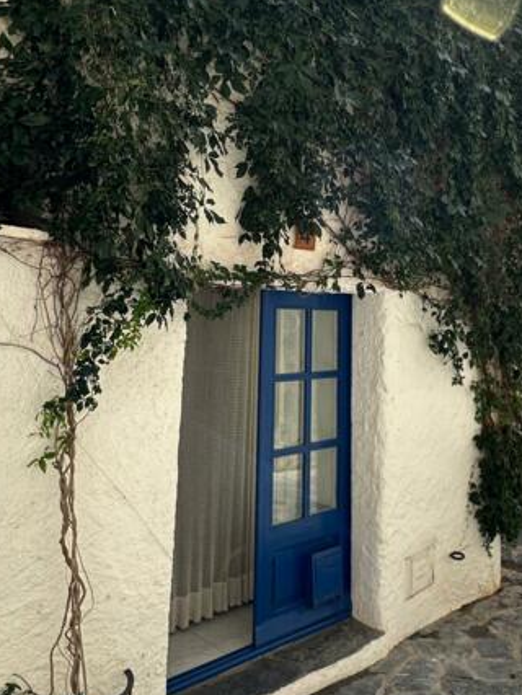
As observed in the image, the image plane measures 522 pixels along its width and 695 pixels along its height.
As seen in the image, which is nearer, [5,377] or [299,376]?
[5,377]

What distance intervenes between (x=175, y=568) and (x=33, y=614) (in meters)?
1.74

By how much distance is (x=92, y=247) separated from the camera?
3031mm

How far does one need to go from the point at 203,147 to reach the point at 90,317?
3.45 feet

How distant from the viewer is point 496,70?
4.92 meters

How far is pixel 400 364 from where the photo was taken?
4.63 metres

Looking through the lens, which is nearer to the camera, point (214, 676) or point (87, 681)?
point (87, 681)

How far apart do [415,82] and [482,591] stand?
155 inches

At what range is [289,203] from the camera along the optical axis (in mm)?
3856

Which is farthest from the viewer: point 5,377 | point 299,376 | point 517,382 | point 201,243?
point 517,382

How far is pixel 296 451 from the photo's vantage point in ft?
14.9

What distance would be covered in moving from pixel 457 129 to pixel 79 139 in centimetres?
295

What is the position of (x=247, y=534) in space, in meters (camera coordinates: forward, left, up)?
(5.16, 0.06, -1.30)

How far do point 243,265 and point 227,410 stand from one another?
148cm

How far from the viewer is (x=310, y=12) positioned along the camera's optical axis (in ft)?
12.3

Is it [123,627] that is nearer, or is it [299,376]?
[123,627]

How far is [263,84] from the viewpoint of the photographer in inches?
145

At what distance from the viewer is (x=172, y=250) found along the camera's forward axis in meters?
3.35

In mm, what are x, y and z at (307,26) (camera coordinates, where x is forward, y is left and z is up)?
(3759, -282, 1929)

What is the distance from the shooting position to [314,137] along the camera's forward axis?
3900mm

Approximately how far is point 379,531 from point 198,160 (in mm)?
2690

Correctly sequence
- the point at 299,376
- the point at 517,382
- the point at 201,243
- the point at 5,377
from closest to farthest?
the point at 5,377 < the point at 201,243 < the point at 299,376 < the point at 517,382

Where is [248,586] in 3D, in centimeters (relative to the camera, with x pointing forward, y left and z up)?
(518, 5, -167)
